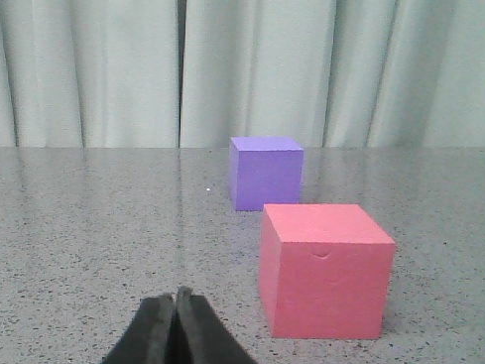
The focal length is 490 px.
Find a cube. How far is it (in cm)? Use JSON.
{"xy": [325, 263], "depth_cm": 25.8}
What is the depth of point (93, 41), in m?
0.690
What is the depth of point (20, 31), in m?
0.682
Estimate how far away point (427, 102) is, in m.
0.713
